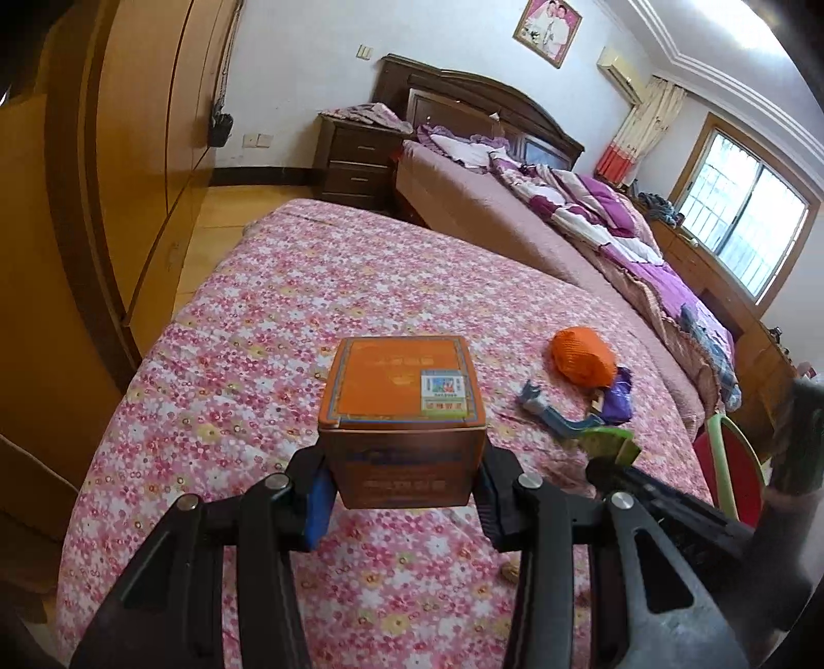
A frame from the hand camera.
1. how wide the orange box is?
about 0.044 meters
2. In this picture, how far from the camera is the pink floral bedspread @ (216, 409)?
about 0.156 meters
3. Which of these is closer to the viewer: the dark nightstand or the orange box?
the orange box
